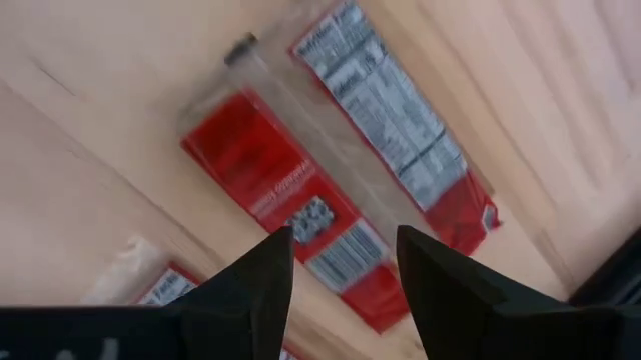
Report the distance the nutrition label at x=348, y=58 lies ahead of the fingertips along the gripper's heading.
6.4 cm.

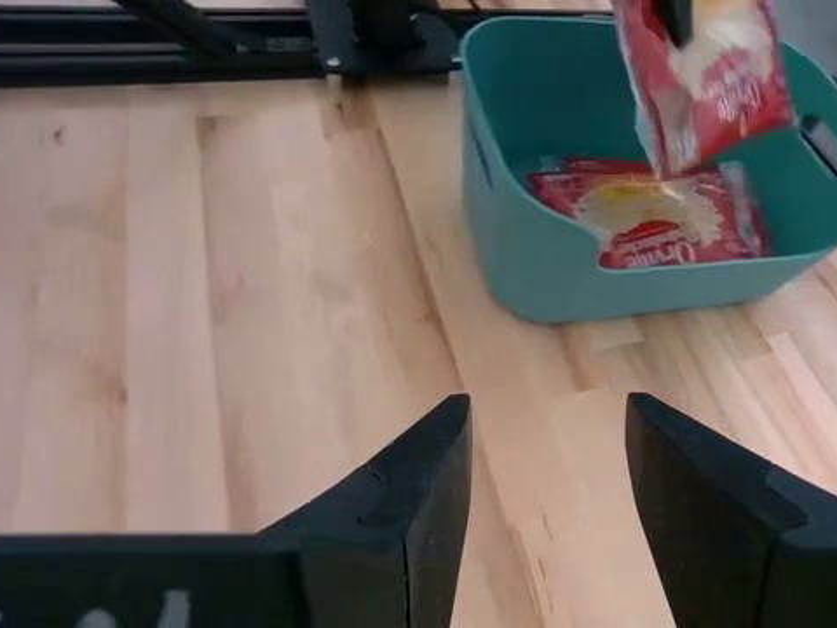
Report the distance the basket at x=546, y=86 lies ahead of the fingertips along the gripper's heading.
34.8 cm.

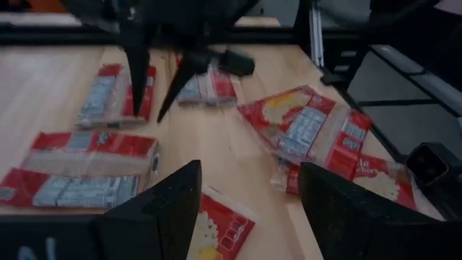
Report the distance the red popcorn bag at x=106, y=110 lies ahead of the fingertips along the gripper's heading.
25.0 cm.

